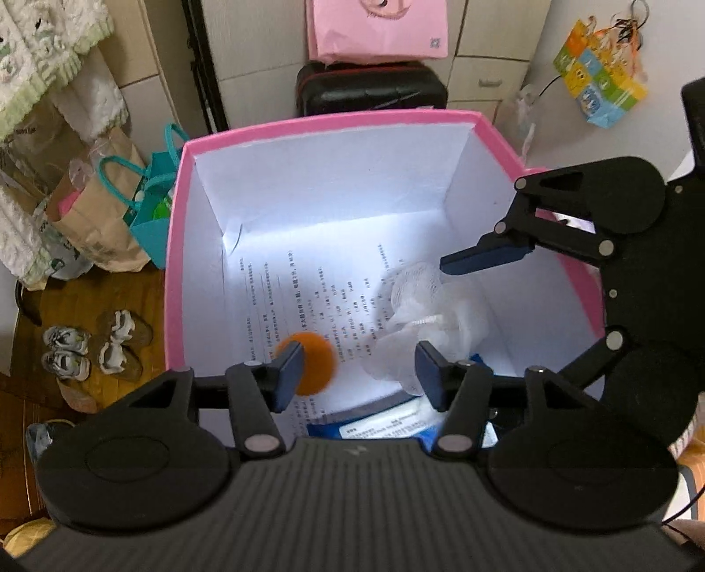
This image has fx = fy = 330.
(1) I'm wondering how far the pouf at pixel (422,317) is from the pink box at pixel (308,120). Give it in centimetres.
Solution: ~13.6 centimetres.
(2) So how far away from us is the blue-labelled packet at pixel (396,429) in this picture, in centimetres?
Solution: ~17.9 centimetres.
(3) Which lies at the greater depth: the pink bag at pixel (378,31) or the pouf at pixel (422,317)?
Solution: The pink bag.
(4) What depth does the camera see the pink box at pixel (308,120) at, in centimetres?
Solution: ~18.4 centimetres.
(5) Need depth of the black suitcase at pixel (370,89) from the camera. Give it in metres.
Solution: ~0.641 metres.
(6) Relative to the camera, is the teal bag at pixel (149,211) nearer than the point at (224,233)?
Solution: No.
